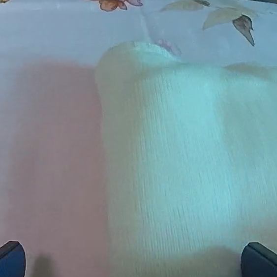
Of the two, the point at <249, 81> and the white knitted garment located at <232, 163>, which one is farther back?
The point at <249, 81>.
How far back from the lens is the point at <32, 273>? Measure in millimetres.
Roughly 162 mm.
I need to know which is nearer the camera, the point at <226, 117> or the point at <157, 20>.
The point at <226, 117>.
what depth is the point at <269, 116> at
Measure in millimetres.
Roughly 213 mm.
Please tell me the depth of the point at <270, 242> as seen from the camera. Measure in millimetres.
Roughly 155 mm.
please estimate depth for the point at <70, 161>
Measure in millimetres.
Roughly 218 mm.
